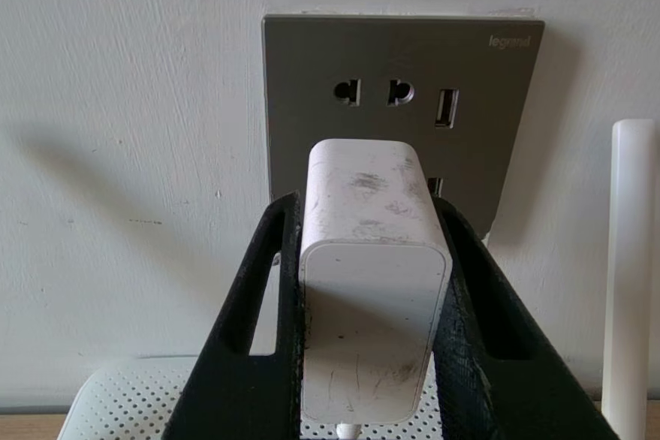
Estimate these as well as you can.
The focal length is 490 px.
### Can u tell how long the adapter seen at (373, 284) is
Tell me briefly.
Maybe 7.0 cm.

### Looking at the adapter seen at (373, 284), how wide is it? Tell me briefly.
I'd estimate 2.9 cm.

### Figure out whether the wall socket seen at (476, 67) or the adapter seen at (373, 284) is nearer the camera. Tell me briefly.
The adapter is closer.

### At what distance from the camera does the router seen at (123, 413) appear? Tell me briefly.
Approximately 20.5 cm.

